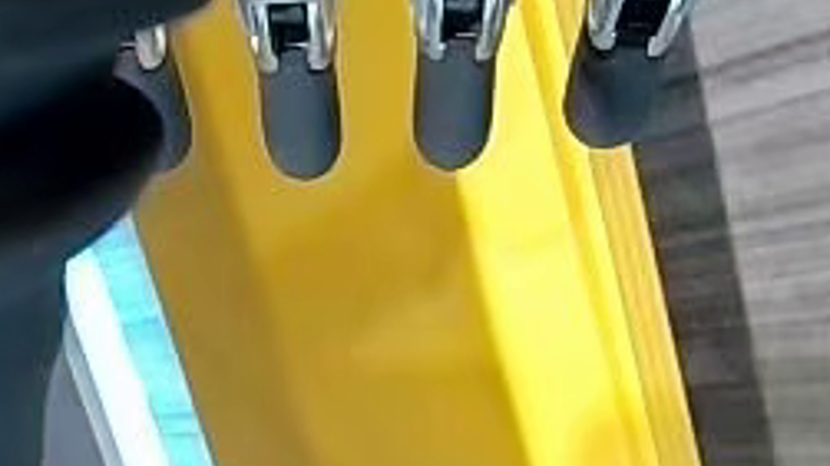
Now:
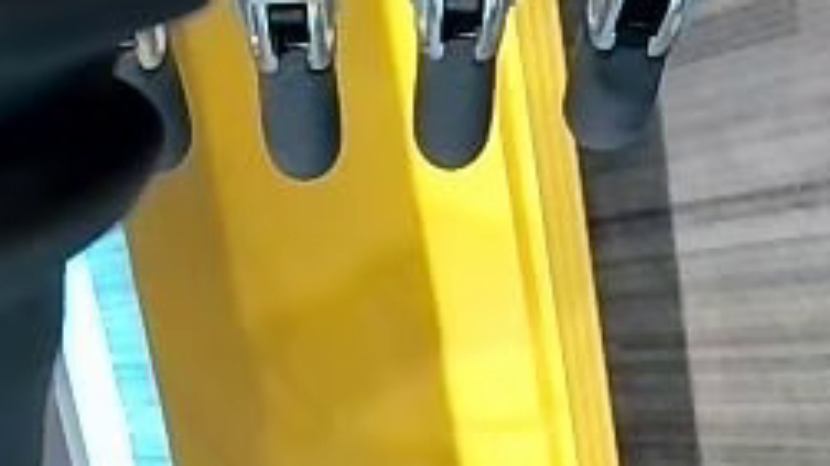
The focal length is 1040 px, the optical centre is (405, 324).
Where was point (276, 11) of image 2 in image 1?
on the gripper
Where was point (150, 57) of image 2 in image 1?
on the gripper
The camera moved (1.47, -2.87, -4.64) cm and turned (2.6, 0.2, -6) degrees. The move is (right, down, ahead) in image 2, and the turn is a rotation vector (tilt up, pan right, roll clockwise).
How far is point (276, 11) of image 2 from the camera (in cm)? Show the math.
In image 1: it moves with the camera, so can't triangulate
Depth ≈ 15.8 cm
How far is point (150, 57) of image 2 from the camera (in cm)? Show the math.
In image 1: it moves with the camera, so can't triangulate
Depth ≈ 13.8 cm
